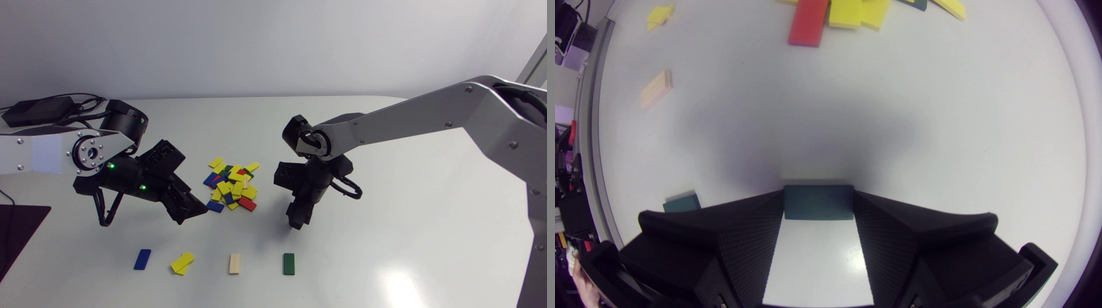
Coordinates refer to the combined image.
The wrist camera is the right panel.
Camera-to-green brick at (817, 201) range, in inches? It's about 5.6 inches away.
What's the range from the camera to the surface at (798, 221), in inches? I'd estimate 4.7 inches.
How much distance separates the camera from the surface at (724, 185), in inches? About 4.8 inches from the camera.
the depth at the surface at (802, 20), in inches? 4.5 inches, roughly.
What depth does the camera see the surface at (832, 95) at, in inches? Somewhere near 4.7 inches.
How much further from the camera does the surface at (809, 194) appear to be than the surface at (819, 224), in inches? 1.0 inches, approximately.
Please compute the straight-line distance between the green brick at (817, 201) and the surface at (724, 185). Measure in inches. It comes to 2.7 inches.
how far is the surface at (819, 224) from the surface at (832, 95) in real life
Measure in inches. Somewhere around 3.2 inches.
